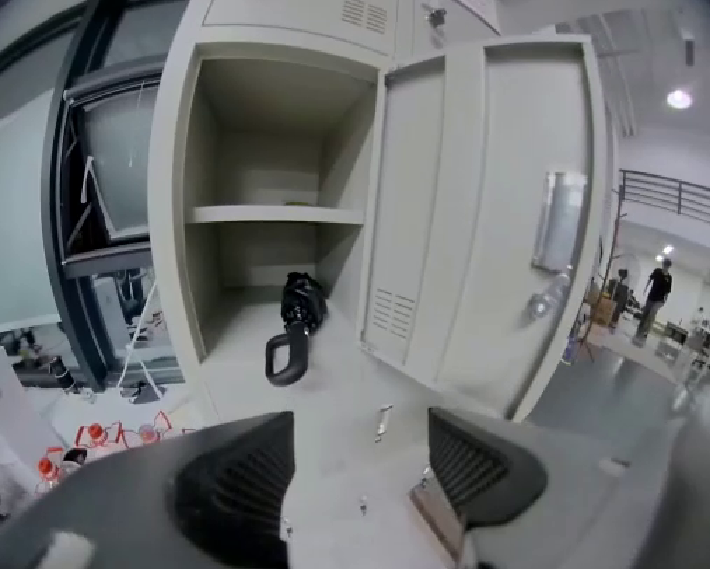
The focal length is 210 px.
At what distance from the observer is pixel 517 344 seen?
170 millimetres

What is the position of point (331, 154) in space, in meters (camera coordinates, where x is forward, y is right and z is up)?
(0.511, -0.061, 0.337)

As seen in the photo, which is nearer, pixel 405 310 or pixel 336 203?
pixel 405 310

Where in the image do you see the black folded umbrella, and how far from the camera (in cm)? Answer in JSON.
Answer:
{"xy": [297, 321], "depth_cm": 32.6}

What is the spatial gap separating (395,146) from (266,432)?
1.033ft

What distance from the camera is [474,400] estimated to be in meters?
0.20

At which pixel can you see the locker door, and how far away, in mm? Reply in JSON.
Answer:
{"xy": [493, 222], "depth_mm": 182}

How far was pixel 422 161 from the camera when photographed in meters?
0.23

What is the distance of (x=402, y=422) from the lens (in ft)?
1.50

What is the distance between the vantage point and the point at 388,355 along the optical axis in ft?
0.97

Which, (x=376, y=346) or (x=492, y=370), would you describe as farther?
(x=376, y=346)

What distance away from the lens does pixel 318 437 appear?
362 millimetres

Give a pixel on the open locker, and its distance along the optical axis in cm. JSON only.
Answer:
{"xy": [272, 213], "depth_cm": 29.1}

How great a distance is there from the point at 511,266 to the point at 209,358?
1.280 ft

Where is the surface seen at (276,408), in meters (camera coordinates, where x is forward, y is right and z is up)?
(0.306, -0.134, -0.206)

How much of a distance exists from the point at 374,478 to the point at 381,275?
0.66 meters

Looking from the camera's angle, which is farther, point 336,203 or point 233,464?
point 336,203

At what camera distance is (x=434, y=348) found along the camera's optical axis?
23.7 cm

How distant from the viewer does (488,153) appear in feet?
0.57

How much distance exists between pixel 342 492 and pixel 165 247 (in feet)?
2.50
